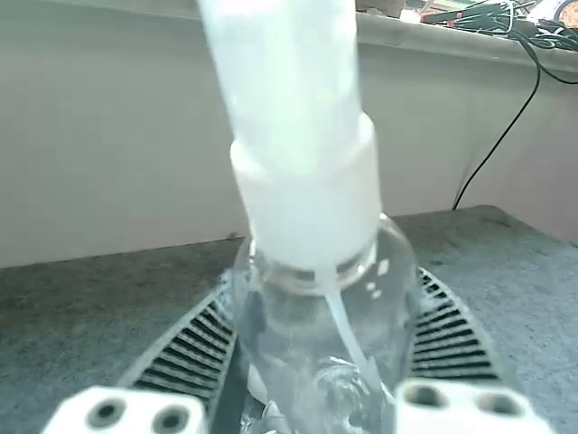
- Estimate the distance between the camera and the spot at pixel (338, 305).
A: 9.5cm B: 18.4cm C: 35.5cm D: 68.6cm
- A
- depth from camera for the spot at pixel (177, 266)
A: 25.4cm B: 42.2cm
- B
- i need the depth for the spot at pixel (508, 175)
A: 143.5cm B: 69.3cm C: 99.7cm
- B
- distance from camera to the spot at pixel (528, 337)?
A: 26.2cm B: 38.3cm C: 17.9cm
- B
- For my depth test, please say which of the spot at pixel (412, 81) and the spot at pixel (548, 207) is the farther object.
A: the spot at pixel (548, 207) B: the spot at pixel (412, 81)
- A
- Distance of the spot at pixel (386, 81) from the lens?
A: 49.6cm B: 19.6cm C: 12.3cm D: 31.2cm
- A
